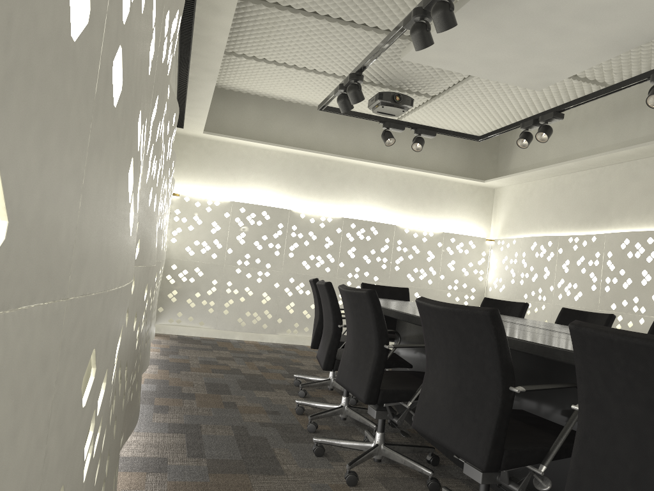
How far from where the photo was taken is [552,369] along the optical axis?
2.10 meters

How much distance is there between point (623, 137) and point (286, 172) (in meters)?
3.20

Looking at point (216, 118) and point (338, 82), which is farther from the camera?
point (216, 118)

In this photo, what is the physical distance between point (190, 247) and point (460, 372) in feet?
14.2

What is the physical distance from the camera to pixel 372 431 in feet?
9.72

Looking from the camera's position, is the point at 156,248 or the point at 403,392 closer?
the point at 156,248

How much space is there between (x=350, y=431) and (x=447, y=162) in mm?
4308

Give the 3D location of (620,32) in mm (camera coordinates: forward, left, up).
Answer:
(2819, -1461, 1057)

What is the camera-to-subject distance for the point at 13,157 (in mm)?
270

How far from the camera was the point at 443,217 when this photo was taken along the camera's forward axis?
653 centimetres

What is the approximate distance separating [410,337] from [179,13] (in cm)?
255

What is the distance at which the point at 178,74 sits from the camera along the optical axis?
12.7ft

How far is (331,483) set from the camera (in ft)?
7.13

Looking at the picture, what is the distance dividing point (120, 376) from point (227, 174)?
480 centimetres

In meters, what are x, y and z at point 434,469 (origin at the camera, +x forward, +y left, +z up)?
(2.48, -0.47, -0.98)

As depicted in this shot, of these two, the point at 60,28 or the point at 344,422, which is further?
the point at 344,422

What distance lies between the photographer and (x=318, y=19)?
3824 mm

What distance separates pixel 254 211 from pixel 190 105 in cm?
146

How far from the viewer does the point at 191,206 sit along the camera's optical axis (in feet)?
18.6

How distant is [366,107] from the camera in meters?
5.69

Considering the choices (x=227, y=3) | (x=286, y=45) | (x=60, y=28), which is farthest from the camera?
(x=286, y=45)

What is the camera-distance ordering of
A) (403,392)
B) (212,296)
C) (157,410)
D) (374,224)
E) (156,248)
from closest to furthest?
(156,248) < (403,392) < (157,410) < (212,296) < (374,224)

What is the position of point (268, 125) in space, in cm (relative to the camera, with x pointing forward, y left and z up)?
(600, 62, 127)
